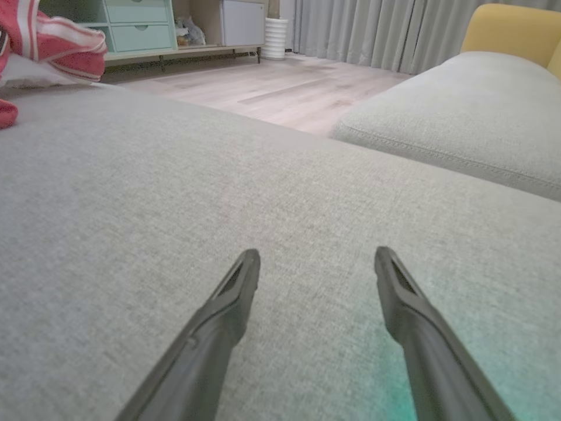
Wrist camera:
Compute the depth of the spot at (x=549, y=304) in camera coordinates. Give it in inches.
It's roughly 4.2 in from the lens.
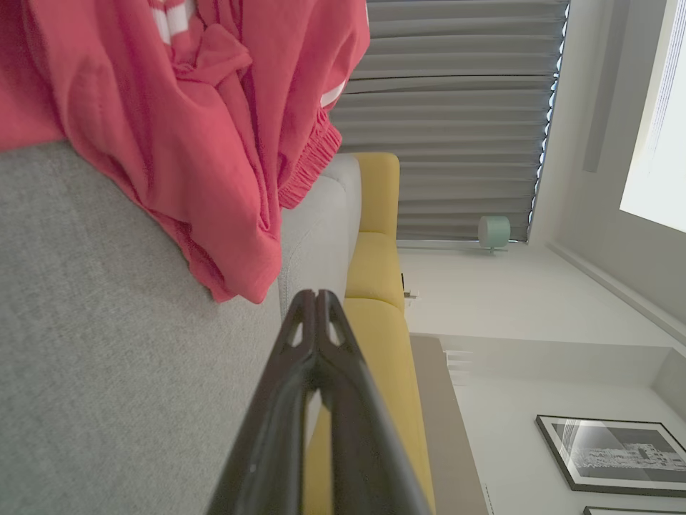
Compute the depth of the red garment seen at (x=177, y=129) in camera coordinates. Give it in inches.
It's roughly 4.9 in from the lens.
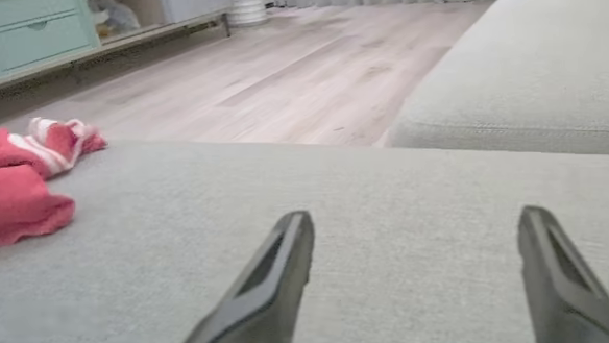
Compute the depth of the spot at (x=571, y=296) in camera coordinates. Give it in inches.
It's roughly 2.9 in from the lens.
